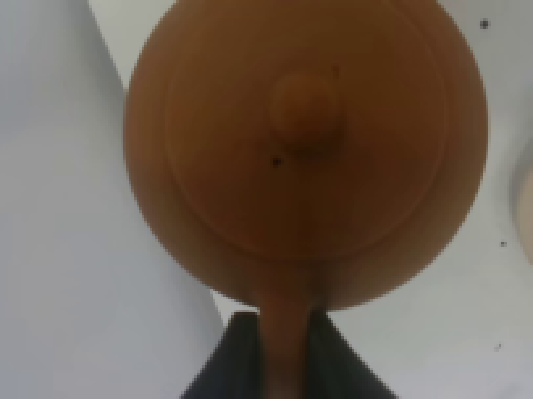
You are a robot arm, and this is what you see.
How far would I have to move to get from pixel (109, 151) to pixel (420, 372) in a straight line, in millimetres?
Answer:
204 millimeters
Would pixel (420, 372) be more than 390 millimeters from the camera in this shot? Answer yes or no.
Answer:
no
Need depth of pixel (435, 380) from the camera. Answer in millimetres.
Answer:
253 millimeters
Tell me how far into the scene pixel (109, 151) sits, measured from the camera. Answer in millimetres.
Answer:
291 millimeters
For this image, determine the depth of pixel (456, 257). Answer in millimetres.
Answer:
226 millimeters
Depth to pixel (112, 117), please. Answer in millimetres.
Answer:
284 millimeters
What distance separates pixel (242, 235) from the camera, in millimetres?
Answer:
112 millimeters
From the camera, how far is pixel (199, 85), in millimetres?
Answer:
111 millimeters
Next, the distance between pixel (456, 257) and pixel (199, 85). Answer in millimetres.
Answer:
160 millimeters
